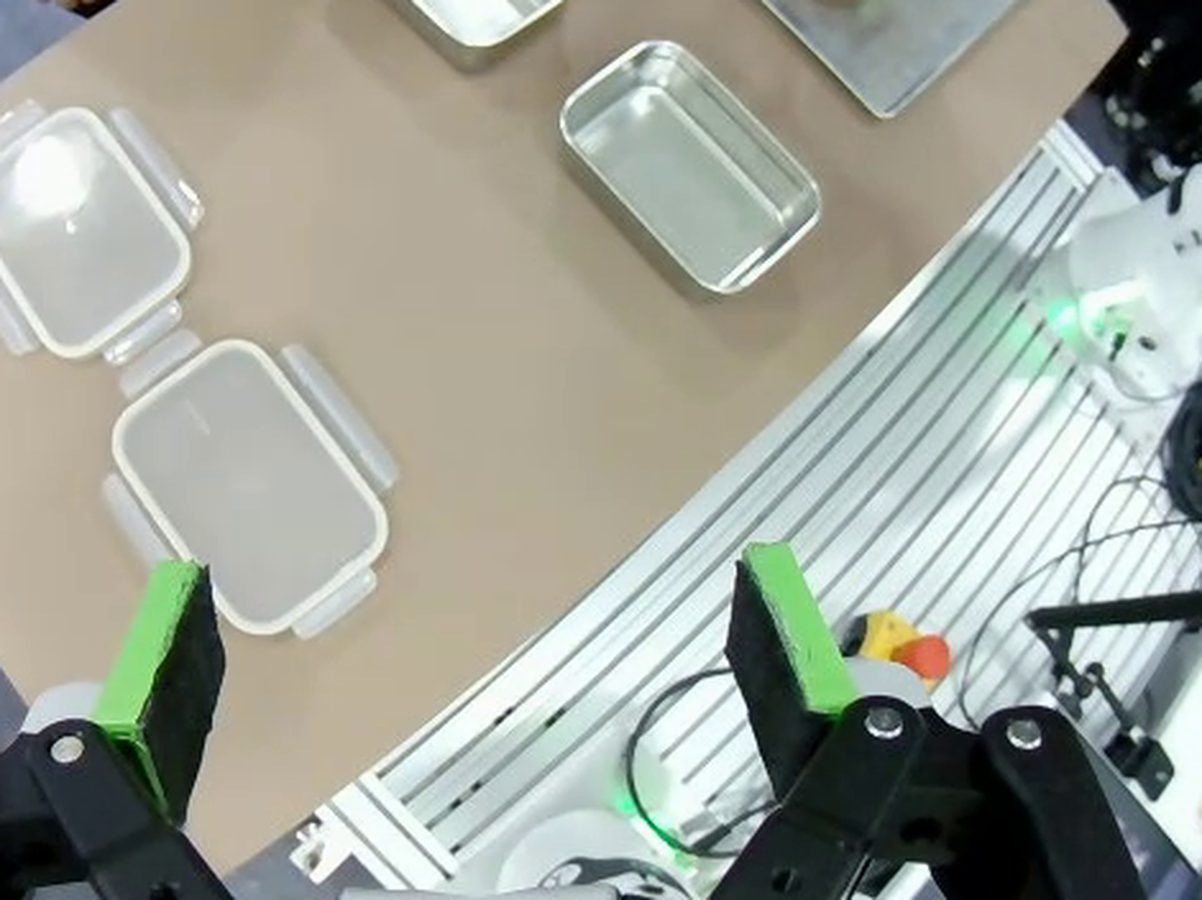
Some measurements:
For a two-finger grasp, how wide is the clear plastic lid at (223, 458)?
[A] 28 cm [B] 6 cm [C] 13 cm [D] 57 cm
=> [C] 13 cm
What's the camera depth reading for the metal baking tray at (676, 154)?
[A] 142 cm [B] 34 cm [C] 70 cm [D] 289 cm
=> [C] 70 cm
